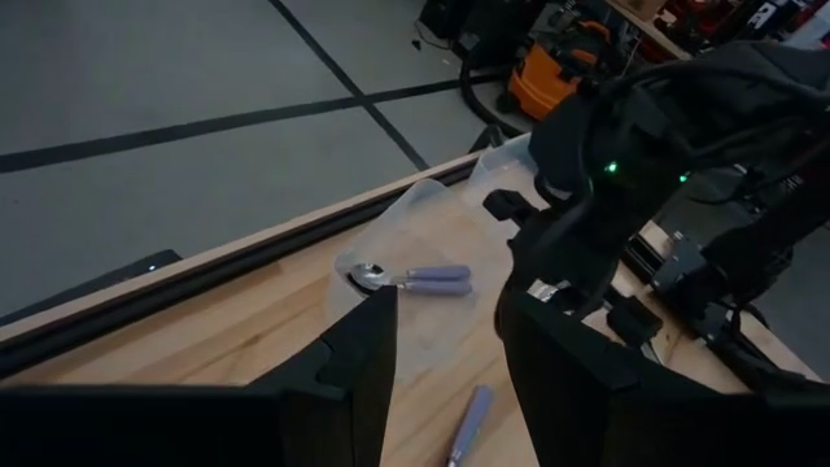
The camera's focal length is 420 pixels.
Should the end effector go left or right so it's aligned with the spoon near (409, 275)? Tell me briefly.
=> Left, judging by the image.
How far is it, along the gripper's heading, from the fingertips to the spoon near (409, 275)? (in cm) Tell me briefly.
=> Roughly 34.5 cm ahead of the tips.
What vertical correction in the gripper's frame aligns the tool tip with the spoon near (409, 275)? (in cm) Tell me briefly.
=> Go 15.2 cm down.
